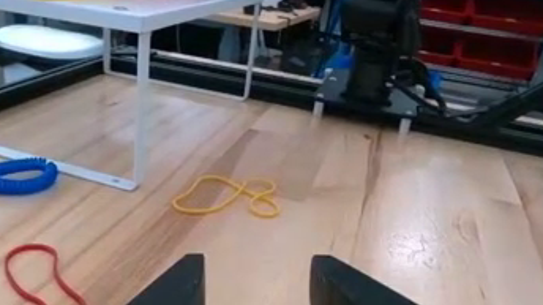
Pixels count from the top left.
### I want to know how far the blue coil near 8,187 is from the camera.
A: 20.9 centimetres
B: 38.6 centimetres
B: 38.6 centimetres

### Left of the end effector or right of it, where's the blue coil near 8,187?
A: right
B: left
B: left

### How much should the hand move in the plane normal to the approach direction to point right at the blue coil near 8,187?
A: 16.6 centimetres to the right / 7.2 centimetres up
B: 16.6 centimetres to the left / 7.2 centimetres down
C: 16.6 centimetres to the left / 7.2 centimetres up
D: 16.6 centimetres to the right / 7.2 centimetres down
B: 16.6 centimetres to the left / 7.2 centimetres down

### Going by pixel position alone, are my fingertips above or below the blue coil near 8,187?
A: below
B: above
A: below

